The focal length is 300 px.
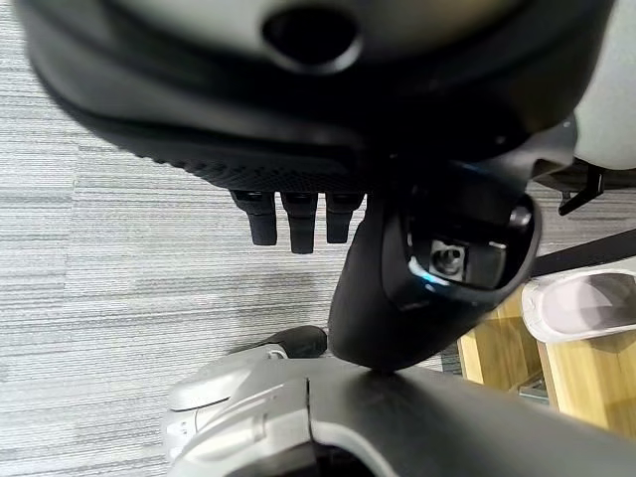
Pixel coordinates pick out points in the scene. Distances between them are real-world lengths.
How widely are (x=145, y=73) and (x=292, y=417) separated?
0.250ft

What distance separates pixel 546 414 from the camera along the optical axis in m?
0.075

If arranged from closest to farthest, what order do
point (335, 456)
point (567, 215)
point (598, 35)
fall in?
point (598, 35) < point (335, 456) < point (567, 215)

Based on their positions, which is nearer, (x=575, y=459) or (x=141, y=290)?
(x=575, y=459)

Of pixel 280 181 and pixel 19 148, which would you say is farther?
pixel 19 148

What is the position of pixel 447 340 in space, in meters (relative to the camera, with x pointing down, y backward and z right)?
(0.020, -0.067, 0.026)

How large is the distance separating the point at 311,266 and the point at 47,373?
46.9 centimetres

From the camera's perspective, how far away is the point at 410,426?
6.6 cm

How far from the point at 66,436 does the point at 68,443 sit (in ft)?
0.038

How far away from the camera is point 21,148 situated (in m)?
0.526

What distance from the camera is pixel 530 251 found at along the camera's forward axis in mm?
61

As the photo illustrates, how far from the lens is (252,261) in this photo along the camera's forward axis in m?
0.567

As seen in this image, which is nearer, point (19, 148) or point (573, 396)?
point (573, 396)

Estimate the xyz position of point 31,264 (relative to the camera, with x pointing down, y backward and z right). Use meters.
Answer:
(0.025, -0.502, -0.508)

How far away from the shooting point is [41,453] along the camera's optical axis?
469mm

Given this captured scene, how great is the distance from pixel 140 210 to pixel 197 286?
0.566 ft

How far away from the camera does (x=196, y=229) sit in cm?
55.6

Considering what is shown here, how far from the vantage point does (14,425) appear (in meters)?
0.466

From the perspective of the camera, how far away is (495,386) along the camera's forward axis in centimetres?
52.9

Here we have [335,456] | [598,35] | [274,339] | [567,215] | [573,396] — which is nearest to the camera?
[598,35]

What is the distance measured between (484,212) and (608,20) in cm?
3.4

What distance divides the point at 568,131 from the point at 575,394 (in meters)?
0.457

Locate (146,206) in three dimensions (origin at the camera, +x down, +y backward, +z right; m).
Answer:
(-0.080, -0.547, -0.338)
